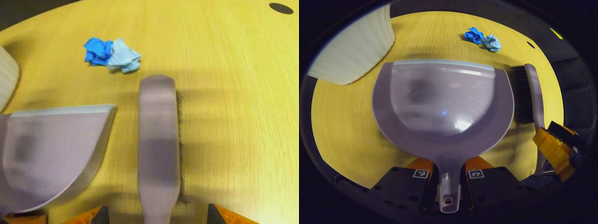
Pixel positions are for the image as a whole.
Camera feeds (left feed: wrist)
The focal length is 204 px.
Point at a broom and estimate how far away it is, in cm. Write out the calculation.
Pixel: (157, 157)
Endpoints: (140, 201), (177, 201)
Apparent size = 177 − 140 = 37 px
Physical size ≈ 2.7 cm
Depth = focal length × physical size / apparent size = 204 × 2.7 / 37 = 14.9 cm
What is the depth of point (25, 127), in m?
0.23
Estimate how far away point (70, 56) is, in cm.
29.3
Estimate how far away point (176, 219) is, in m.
0.18
